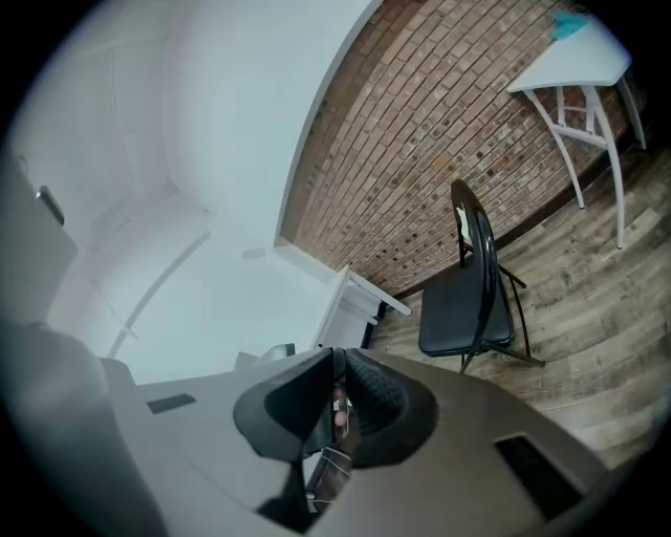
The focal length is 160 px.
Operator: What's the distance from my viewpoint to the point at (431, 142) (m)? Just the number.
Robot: 0.575
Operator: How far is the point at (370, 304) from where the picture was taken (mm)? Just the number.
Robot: 1676
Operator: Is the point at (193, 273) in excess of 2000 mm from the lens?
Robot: no
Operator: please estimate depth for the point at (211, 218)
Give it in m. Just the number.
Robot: 1.365
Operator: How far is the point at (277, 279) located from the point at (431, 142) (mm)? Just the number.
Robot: 1485
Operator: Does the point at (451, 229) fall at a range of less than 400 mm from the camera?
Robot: no
